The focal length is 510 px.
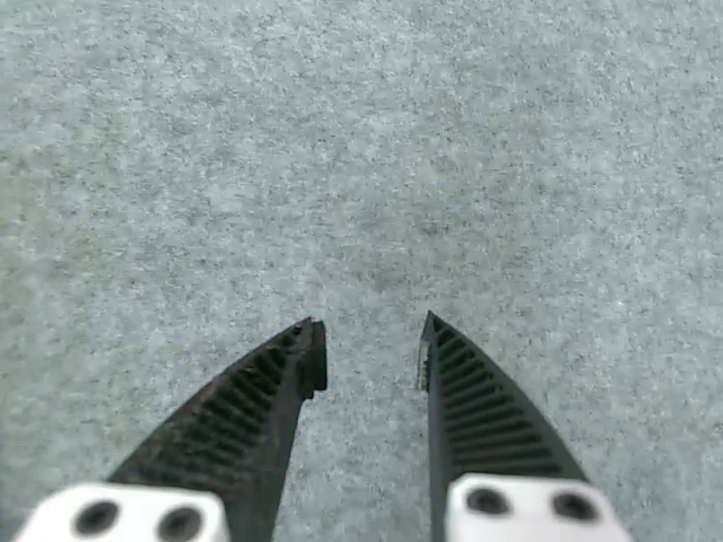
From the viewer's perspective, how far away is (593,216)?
22.4cm

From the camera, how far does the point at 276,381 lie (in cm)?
11.3

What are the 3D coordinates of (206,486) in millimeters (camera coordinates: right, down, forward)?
(-24, 35, 81)

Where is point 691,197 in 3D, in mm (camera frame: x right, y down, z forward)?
(150, -30, 230)

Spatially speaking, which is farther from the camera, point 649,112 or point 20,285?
point 649,112

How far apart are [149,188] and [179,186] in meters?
0.011

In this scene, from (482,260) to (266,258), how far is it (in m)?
0.089

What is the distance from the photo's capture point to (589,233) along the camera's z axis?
0.729 feet

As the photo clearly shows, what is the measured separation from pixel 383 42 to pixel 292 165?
6.9 cm

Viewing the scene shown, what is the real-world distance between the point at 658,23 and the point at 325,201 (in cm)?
18.0

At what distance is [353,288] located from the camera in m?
0.203

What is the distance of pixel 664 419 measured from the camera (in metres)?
0.217

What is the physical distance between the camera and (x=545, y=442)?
0.293 feet

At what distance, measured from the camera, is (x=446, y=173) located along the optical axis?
0.712 feet

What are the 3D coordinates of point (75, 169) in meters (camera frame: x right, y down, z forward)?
(-0.104, -0.035, 0.193)

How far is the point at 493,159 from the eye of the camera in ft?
0.725

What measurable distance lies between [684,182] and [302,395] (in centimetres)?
20.4

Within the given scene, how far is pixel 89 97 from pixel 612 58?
0.224m

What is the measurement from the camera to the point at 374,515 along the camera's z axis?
7.60 inches
